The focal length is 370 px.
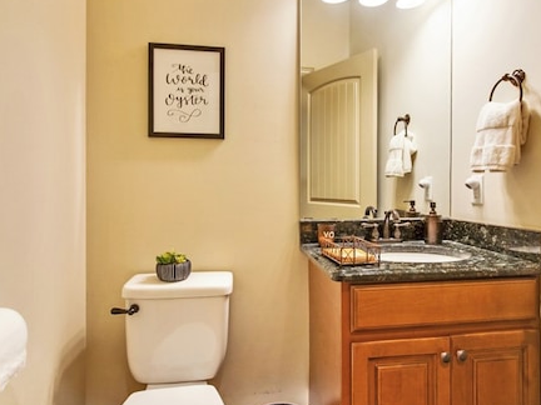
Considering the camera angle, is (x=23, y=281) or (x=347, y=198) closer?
(x=23, y=281)

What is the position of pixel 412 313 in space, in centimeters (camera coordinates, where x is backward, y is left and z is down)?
(-117, -45, 35)

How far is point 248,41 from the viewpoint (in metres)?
1.63

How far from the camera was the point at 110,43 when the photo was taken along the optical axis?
1.58 metres

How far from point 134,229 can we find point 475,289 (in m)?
1.33

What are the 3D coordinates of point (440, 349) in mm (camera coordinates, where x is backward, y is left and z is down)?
(-1178, -546, 470)

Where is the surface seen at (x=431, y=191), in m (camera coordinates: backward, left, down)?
(-1.74, -0.77, -0.05)

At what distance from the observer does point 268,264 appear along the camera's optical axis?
1689 millimetres

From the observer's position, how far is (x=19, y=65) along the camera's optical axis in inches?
42.1

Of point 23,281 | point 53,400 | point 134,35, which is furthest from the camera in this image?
point 134,35

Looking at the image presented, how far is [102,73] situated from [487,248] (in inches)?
68.7

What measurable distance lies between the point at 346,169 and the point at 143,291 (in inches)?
38.9

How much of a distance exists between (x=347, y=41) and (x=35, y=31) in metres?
1.20

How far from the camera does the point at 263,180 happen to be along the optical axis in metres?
1.66

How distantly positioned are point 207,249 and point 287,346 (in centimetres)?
58

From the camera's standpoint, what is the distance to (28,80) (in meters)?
1.12

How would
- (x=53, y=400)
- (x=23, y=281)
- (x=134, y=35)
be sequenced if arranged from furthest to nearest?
(x=134, y=35), (x=53, y=400), (x=23, y=281)

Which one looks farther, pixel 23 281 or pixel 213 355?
pixel 213 355

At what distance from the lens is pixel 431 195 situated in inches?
68.4

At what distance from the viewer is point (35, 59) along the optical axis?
3.81 feet

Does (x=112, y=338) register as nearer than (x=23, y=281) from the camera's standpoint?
No

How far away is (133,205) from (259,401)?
103cm

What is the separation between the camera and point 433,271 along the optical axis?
1156 millimetres
